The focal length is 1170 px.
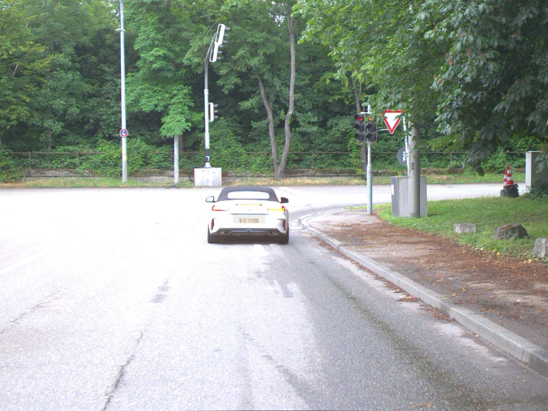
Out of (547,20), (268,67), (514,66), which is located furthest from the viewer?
(268,67)

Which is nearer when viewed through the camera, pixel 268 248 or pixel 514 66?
pixel 514 66

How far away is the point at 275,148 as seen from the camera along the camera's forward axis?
62.9 m

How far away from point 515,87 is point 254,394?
11622mm

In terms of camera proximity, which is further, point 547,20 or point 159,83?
point 159,83

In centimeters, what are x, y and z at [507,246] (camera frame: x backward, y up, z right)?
(-2103, -73, 419)

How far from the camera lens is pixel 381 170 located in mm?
62892

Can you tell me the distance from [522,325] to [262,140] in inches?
2144

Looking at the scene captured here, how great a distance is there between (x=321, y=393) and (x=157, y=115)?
56647mm

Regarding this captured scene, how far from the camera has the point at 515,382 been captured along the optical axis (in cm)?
905

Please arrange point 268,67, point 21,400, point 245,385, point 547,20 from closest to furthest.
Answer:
point 21,400
point 245,385
point 547,20
point 268,67

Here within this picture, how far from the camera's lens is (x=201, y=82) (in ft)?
214

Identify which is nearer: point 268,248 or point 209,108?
point 268,248

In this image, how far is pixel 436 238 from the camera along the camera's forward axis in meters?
25.8

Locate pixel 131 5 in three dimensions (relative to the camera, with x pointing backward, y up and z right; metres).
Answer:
(-70.55, 11.92, -8.58)

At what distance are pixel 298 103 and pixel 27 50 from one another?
14.3m

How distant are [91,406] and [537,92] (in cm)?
1082

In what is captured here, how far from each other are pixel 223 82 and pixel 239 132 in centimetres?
406

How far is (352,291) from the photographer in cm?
1617

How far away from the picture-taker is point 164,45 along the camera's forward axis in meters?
61.9

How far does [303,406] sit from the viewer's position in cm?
804

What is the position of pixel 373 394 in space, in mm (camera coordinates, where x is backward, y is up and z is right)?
(-8512, -1359, 721)

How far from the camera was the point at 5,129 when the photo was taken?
6052 cm
